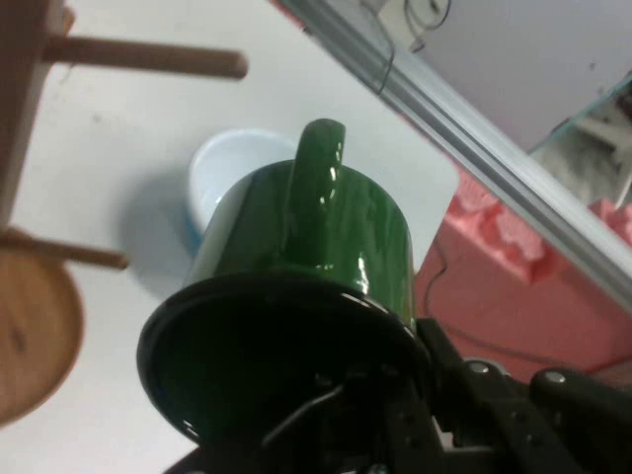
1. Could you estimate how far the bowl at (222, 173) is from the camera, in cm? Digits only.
50.8
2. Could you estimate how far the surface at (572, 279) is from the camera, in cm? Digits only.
110.2
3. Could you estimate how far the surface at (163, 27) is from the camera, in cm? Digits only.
61.8
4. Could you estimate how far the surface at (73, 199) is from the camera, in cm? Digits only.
47.4
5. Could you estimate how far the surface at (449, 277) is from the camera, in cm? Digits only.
123.0
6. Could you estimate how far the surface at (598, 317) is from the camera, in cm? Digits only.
114.4
